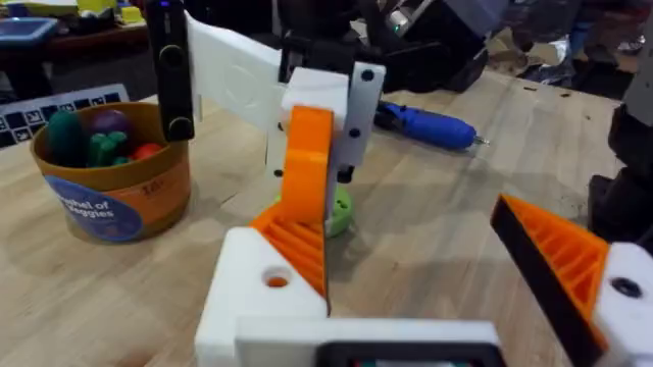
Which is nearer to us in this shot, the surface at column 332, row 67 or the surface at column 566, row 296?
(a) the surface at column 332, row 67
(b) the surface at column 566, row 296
(b) the surface at column 566, row 296
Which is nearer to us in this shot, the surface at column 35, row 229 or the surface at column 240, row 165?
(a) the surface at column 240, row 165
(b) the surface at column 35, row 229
(b) the surface at column 35, row 229
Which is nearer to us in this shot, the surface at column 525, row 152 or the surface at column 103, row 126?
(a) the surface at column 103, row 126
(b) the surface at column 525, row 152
(a) the surface at column 103, row 126
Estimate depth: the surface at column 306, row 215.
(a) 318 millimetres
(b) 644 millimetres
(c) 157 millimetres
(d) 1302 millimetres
(c) 157 millimetres
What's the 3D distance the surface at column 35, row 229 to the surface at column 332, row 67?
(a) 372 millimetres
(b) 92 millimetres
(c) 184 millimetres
(a) 372 millimetres
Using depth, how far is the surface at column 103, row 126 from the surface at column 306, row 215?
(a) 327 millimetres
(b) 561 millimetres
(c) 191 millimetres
(a) 327 millimetres
